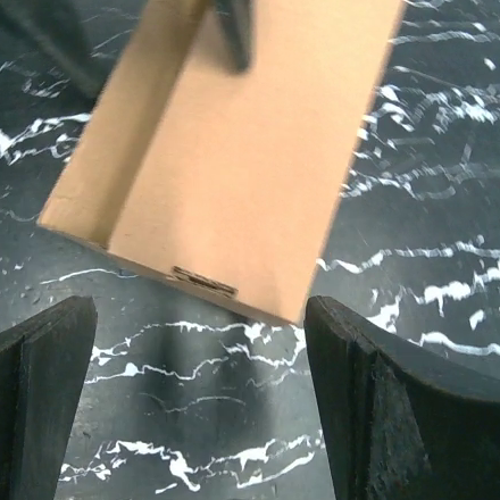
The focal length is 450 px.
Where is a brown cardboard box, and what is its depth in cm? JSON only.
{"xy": [203, 175], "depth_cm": 20.6}
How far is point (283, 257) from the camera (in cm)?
20.2
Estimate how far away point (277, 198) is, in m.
0.21
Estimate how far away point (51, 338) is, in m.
0.11
